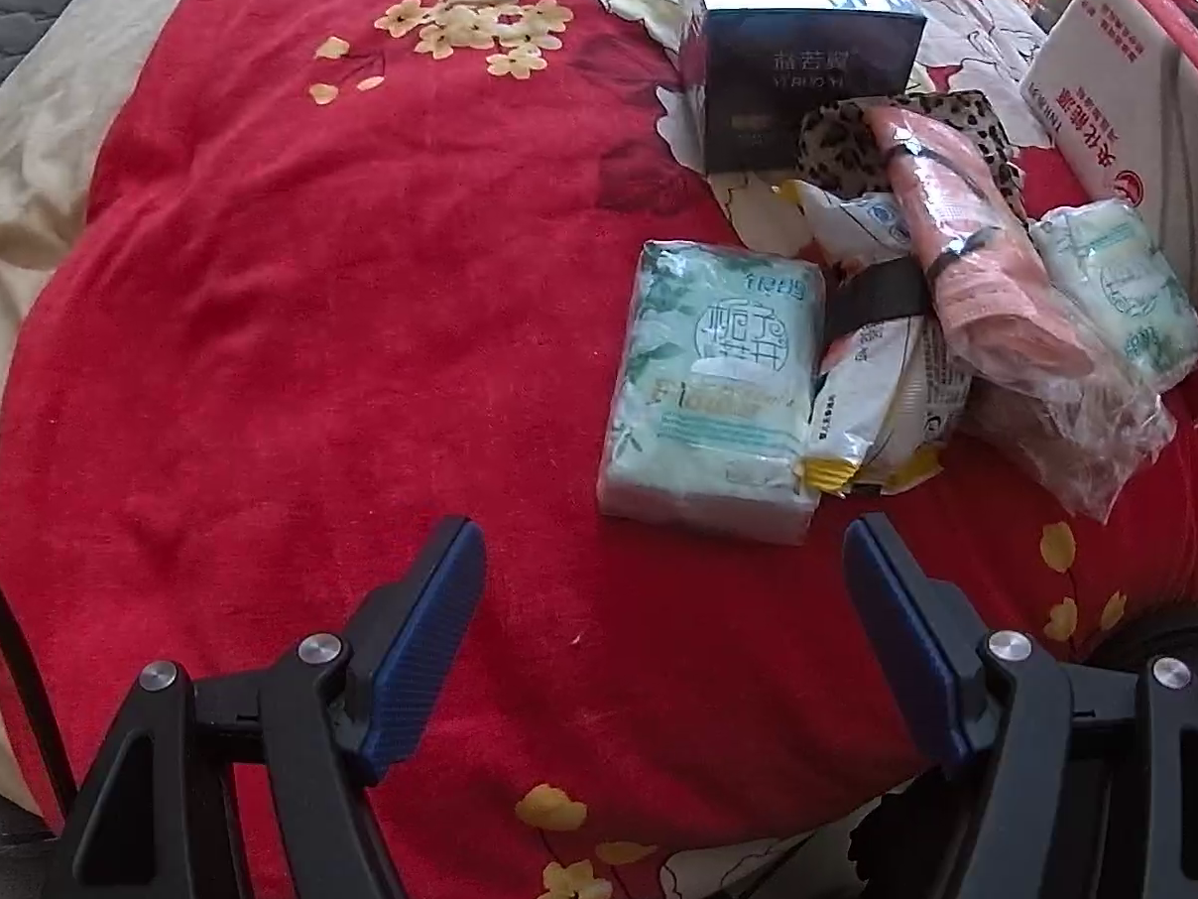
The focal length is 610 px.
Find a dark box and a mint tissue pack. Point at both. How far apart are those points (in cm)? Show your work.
Dark box: pixel (795, 46), depth ≈ 17.3 cm
Mint tissue pack: pixel (716, 393), depth ≈ 14.5 cm
Gap across the image ≈ 11.2 cm
Depth gap = 17.3 - 14.5 = 2.8 cm
Distance = √(gap across the image² + depth gap²) = √(11.2² + 2.8²) = 11.5 cm
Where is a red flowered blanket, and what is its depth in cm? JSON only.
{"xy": [329, 264], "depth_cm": 17.2}
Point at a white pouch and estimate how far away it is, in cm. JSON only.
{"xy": [885, 383], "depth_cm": 14.0}
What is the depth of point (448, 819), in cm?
11.6
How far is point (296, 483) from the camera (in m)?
0.145
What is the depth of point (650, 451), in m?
0.137
